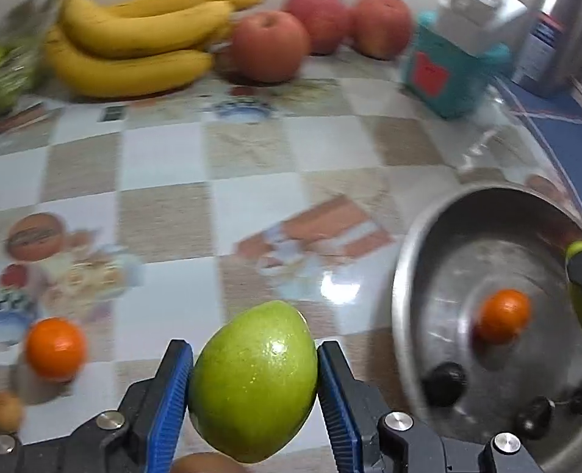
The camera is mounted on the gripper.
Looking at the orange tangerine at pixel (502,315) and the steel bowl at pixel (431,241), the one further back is the steel bowl.
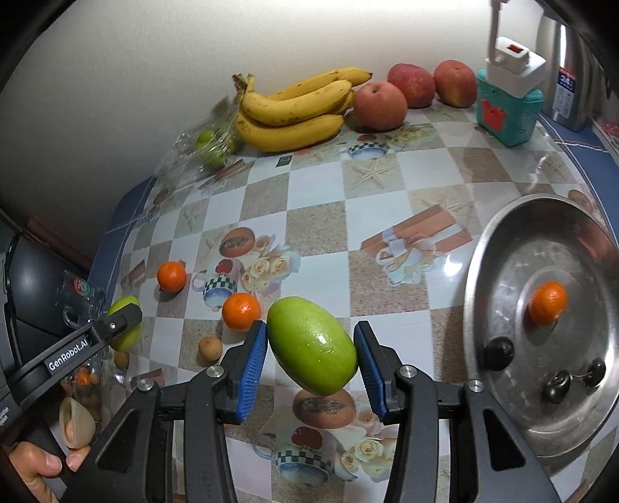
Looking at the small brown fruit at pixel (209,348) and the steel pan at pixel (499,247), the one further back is the small brown fruit.
